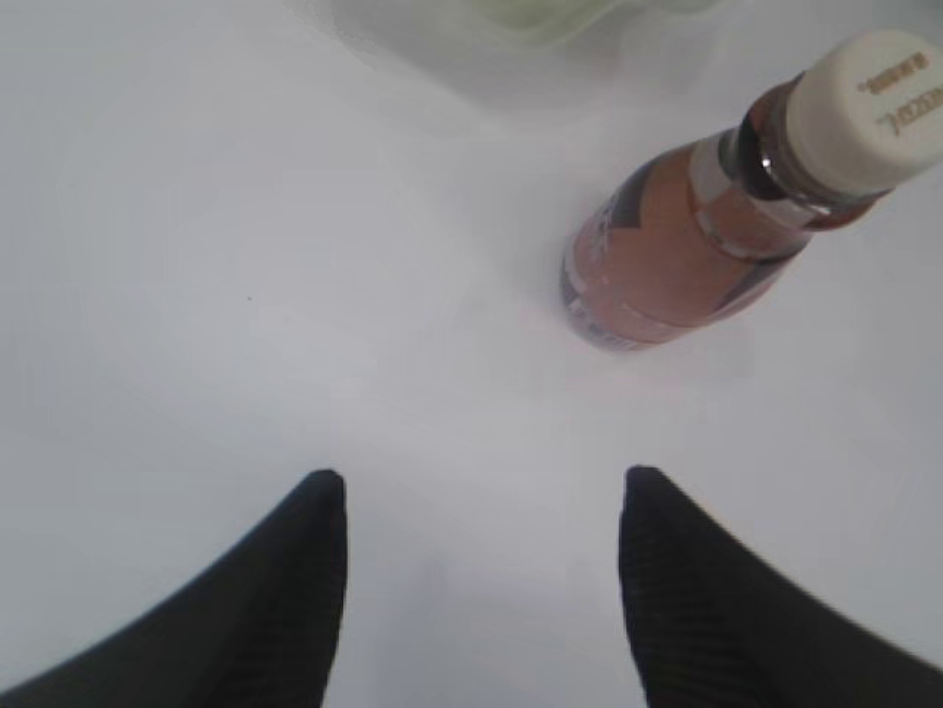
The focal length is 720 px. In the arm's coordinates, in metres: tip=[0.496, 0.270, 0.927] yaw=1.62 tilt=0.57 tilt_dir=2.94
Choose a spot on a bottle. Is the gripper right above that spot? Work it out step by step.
Bottle: pixel (696, 236)
Spot straight below the gripper: (412, 490)
Error right in the image ≈ 0.068 m
Error up in the image ≈ 0.070 m
Image right, in the arm's axes = (cos(yaw), sin(yaw)) = (cos(1.62), sin(1.62)) = (-0.049, 0.999)
Image up, in the arm's axes = (-sin(yaw), cos(yaw)) = (-0.999, -0.049)
Move = error right · image right + error up · image up = 0.068 · (-0.049, 0.999) + 0.070 · (-0.999, -0.049) = (-0.073, 0.065) m
New position = tip + move = (0.496, 0.270) + (-0.073, 0.065) = (0.423, 0.335) m
Distance to move = √((-0.073)² + 0.065²) = 0.098 m
Lined up (within 0.02 m)? 0.098 ≥ 0.02, so no
